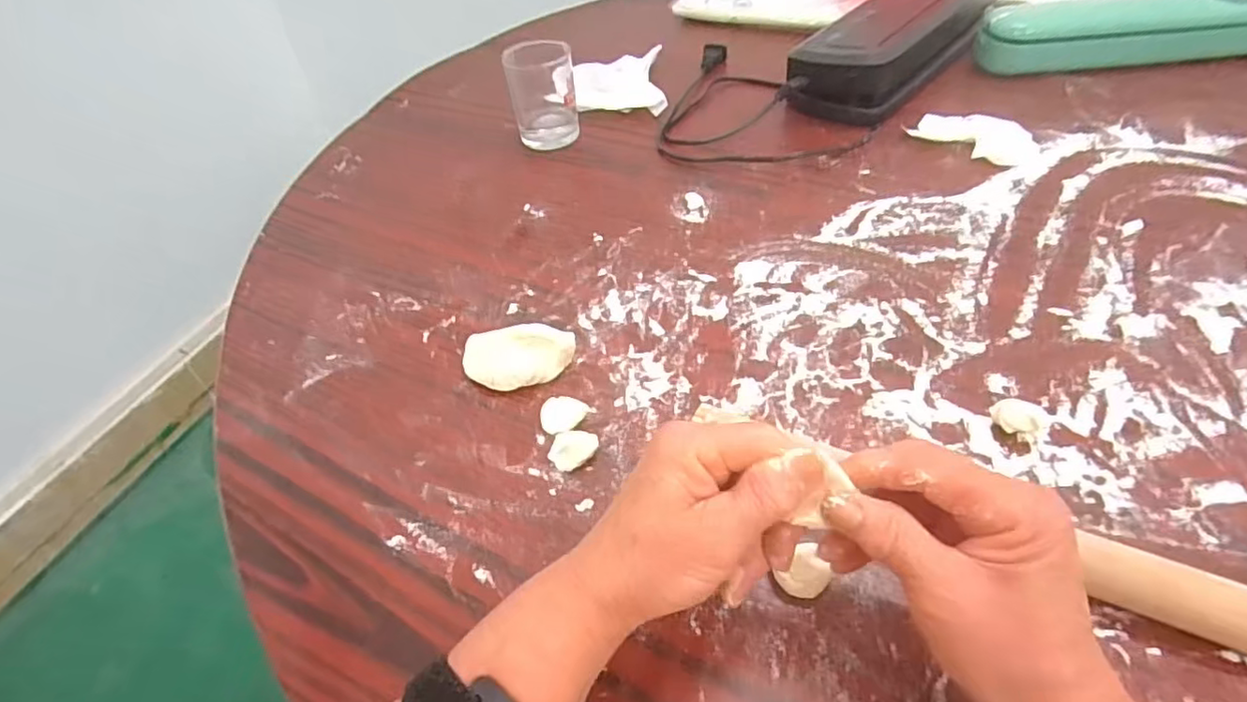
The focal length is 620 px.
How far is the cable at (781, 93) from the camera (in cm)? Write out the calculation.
Edges: (702, 49), (879, 128)
Actual span: about 19.5 cm
Span in the image = sqrt((879 - 702)^2 + (128 - 49)^2) = 194 px
Distance from the camera = focal length * actual span / span in the image = 620 * 19.5 / 194 = 62.3 cm
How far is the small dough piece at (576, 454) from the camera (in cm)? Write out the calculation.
Edges: (548, 451), (596, 451)
Actual span: about 2.8 cm
Span in the image = 596 - 548 = 48 px
Distance from the camera = focal length * actual span / span in the image = 620 * 2.8 / 48 = 36.2 cm
